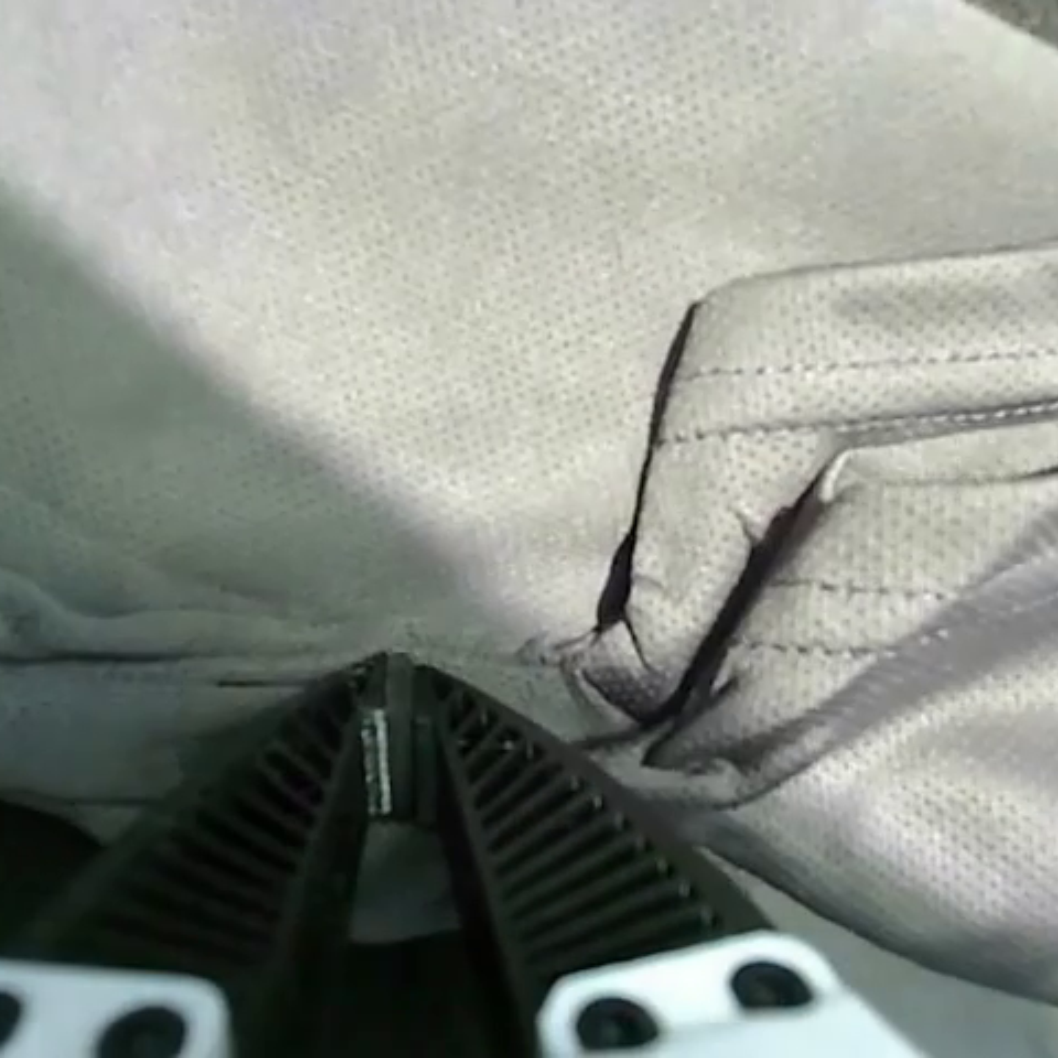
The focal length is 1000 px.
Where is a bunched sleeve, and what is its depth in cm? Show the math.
Pixel: (926, 598)
Endpoints: (866, 265), (866, 933)
Span in pixels = 933 − 265 = 668 px
Physical span ≈ 8.5 cm
Distance = focal length × physical span / span in pixels = 1000 × 8.5 / 668 = 12.7 cm
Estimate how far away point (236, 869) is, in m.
0.092
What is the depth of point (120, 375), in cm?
12.6
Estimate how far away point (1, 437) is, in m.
0.128
